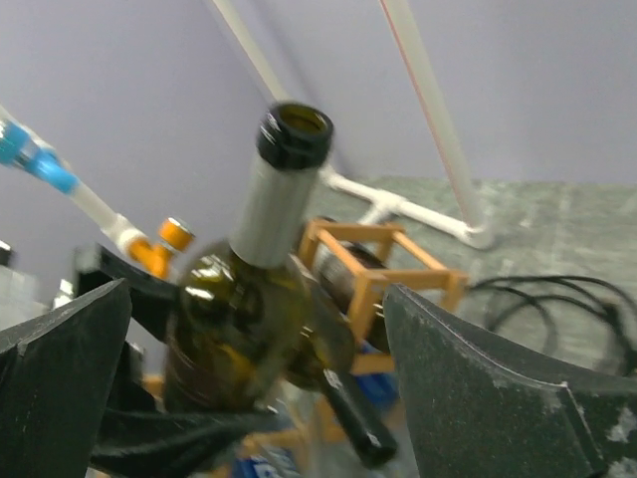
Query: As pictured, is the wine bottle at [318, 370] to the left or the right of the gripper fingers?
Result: Right.
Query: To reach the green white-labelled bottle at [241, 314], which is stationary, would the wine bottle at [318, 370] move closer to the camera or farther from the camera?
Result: Closer.
